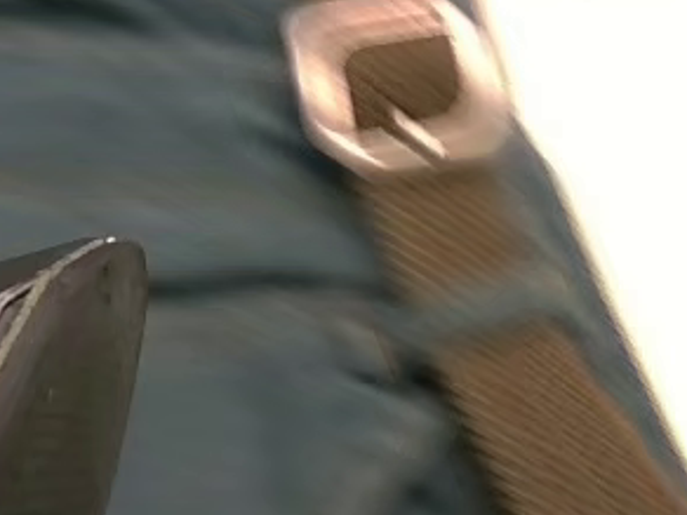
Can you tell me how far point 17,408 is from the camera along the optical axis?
0.219 ft

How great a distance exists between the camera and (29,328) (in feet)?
0.237

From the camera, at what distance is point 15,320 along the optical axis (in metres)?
0.073

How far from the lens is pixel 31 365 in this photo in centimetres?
7.0

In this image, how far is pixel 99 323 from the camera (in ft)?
0.289
